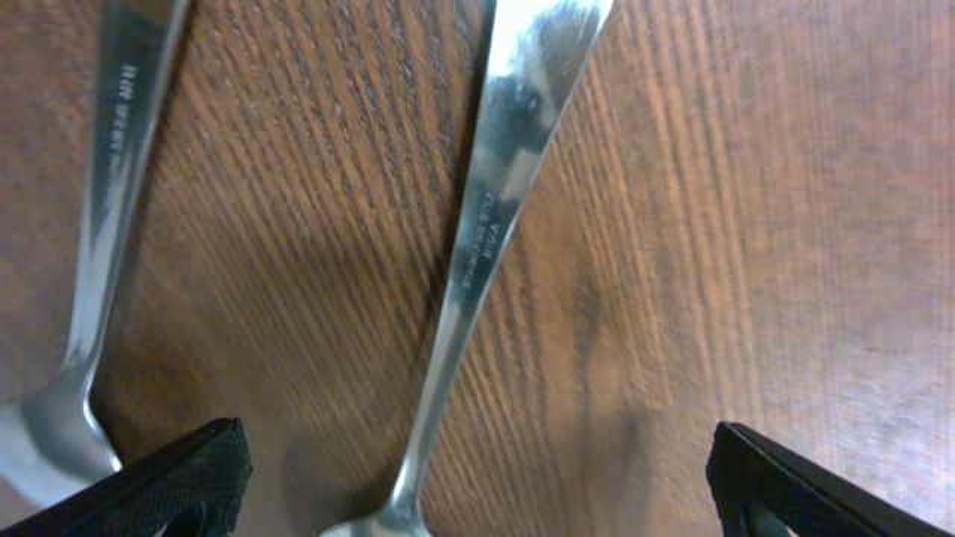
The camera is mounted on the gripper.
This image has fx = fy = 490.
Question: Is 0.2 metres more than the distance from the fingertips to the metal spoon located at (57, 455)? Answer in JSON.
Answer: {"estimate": true}

